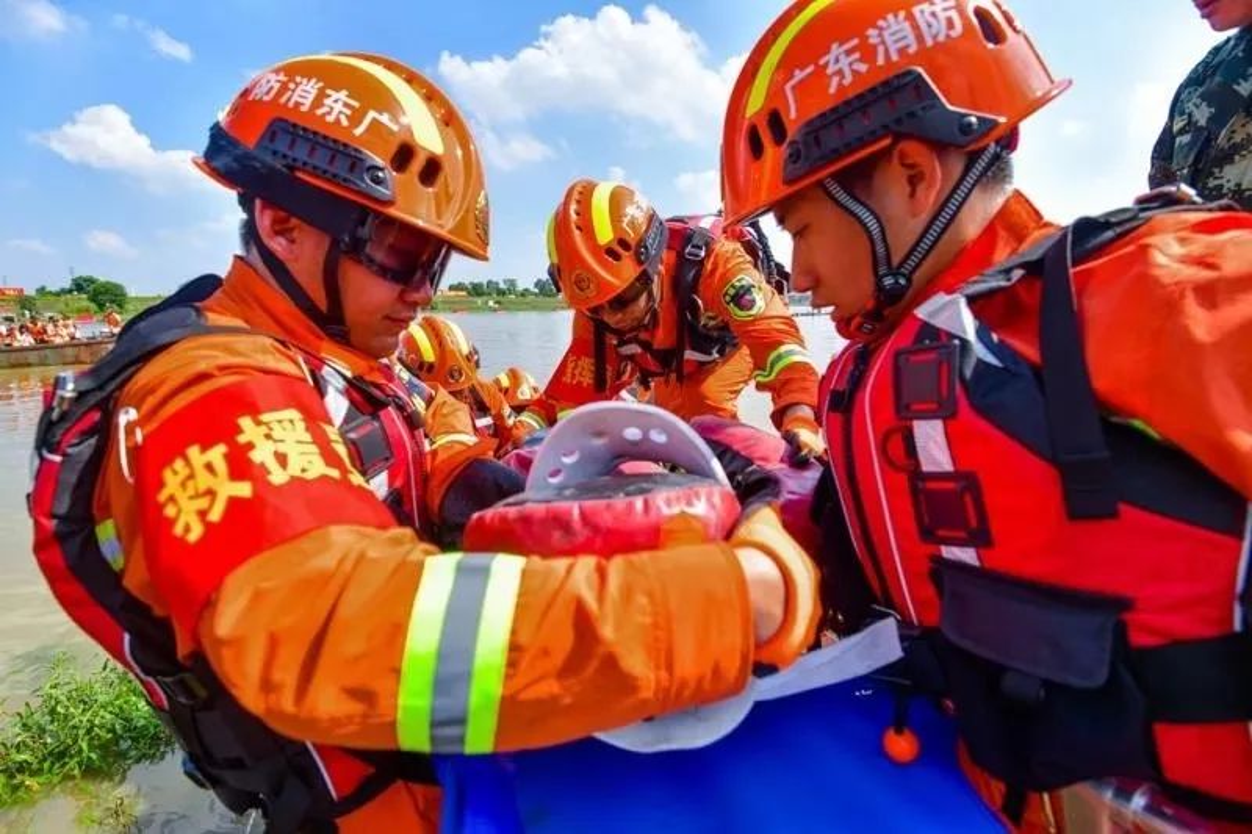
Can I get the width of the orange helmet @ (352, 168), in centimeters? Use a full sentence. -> Edge to edge, the orange helmet @ (352, 168) spans 24.9 cm.
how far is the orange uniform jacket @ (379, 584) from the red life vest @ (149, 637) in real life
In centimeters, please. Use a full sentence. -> In the real scene, the red life vest @ (149, 637) and the orange uniform jacket @ (379, 584) are separated by 31.4 cm, point to point.
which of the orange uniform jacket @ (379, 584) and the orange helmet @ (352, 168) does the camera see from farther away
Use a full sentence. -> Of the orange uniform jacket @ (379, 584) and the orange helmet @ (352, 168), the one sitting further away is the orange helmet.
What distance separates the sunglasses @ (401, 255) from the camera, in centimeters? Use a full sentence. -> The estimated depth of the sunglasses @ (401, 255) from the camera is 96.2 cm.
